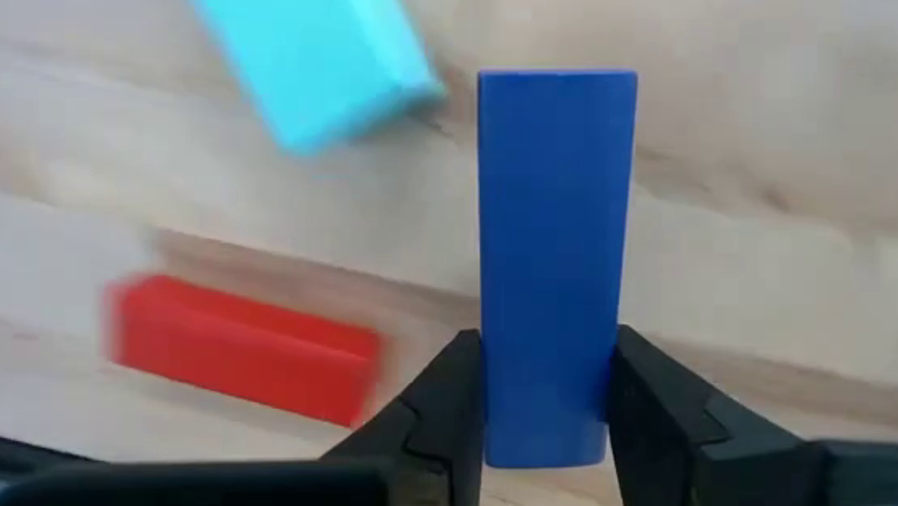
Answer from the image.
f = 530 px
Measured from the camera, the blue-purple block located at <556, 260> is 0.086 m away.
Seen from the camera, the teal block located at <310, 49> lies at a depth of 0.099 m.
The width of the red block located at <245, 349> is 0.028 m.
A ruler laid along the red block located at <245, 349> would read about 0.079 m.
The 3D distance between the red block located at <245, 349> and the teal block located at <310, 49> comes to 0.087 m.
